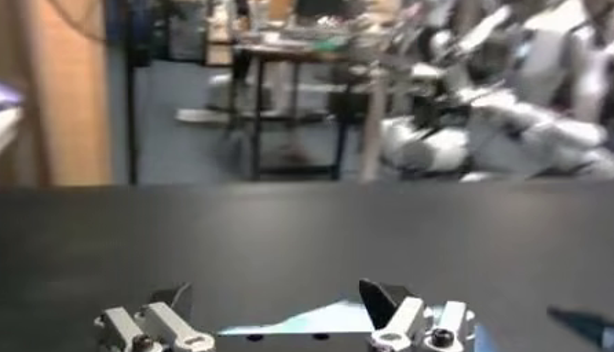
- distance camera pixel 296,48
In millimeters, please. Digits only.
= 2216
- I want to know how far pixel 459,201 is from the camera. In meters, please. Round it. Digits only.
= 0.67
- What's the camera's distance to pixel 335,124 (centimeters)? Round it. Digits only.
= 392
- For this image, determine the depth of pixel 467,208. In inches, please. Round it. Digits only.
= 26
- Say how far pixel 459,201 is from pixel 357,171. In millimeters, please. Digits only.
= 2312
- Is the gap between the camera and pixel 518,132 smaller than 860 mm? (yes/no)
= no
